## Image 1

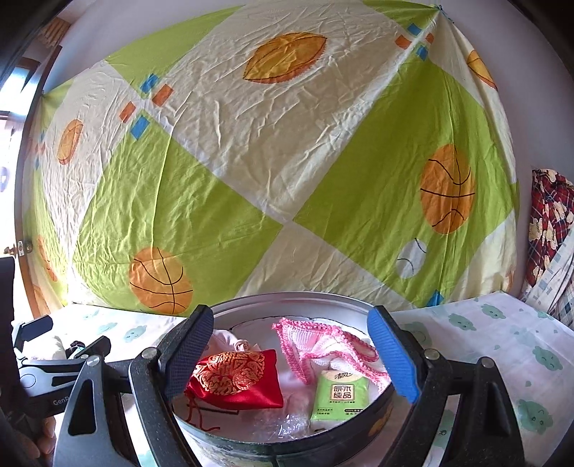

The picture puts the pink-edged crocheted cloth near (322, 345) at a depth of 7.0 inches.
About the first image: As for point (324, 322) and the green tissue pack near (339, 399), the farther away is point (324, 322).
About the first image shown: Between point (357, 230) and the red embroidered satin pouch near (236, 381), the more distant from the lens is point (357, 230).
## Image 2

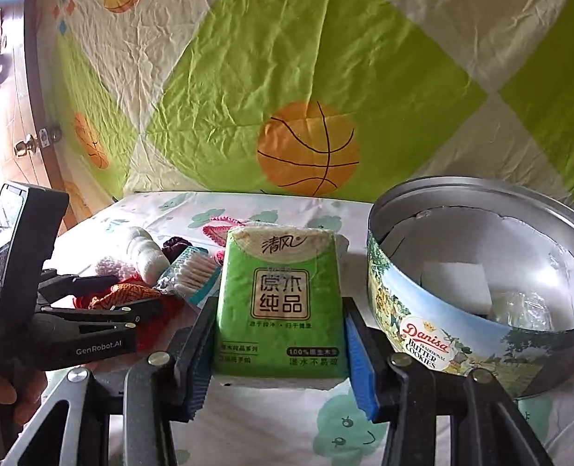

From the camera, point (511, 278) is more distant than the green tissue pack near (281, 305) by 4.7 inches.
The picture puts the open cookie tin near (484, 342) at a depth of 4.8 inches.
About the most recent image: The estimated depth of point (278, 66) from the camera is 12.7 inches.
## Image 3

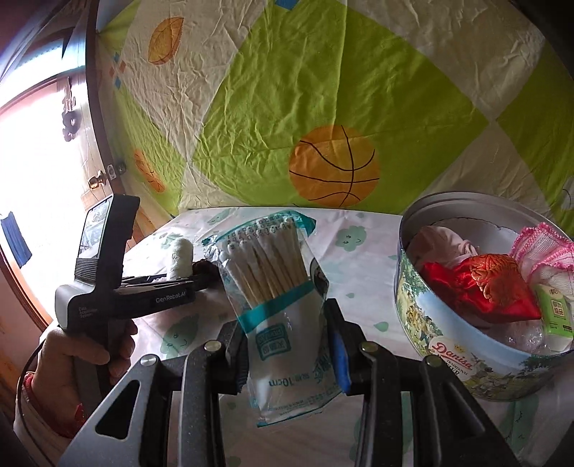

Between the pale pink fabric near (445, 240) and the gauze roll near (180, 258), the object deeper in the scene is the gauze roll.
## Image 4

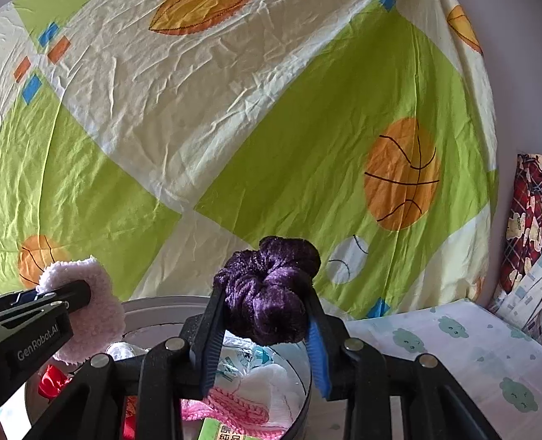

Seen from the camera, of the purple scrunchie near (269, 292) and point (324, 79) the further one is point (324, 79).
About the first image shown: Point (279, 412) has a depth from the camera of 6.1 inches.
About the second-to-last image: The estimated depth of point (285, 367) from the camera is 3.5 inches.
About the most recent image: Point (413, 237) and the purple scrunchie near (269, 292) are 12.7 inches apart.
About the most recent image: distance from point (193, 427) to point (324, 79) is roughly 15.4 inches
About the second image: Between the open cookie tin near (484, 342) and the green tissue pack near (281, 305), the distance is 4.7 inches.
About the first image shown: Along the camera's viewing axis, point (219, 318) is 12.4 inches out.
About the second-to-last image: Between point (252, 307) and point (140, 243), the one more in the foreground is point (252, 307).
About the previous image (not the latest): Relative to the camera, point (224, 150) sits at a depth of 14.8 inches.
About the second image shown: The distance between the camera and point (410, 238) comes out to 12.1 inches.
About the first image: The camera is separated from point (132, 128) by 11.5 inches.
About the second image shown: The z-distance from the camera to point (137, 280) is 9.8 inches.
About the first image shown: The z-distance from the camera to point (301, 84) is 11.0 inches.
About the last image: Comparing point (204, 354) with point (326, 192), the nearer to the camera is point (204, 354).
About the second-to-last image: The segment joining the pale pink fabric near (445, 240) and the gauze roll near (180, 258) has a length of 12.2 inches.
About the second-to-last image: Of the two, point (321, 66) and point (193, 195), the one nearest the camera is point (321, 66).
